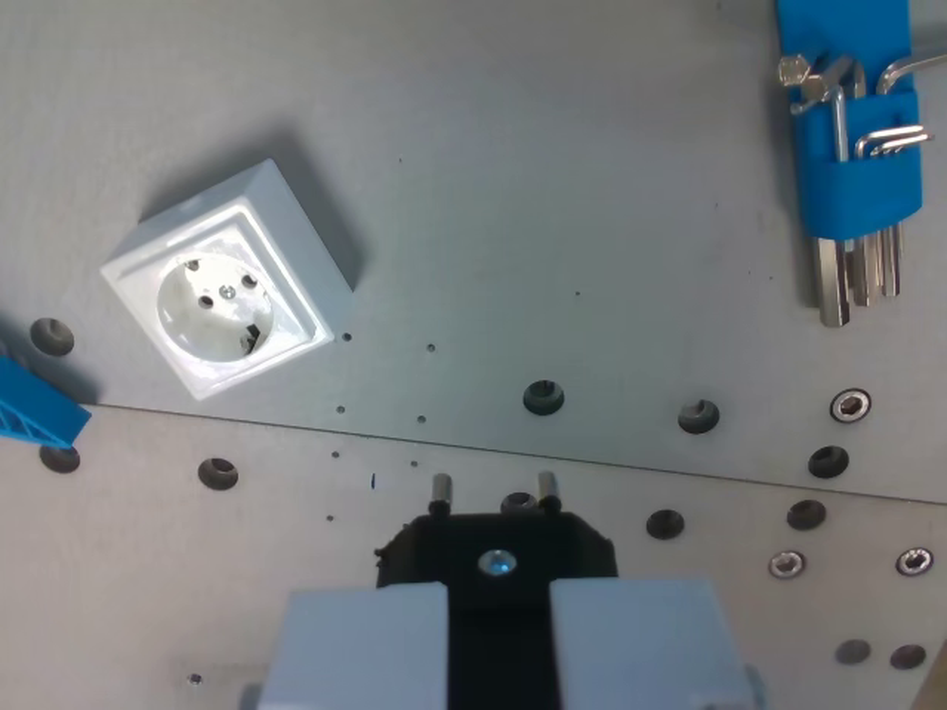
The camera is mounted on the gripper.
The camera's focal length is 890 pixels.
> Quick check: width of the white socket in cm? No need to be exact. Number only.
7
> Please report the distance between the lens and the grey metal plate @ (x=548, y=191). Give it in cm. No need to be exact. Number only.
35
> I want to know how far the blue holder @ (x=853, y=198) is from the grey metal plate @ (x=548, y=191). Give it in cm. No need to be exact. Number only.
11
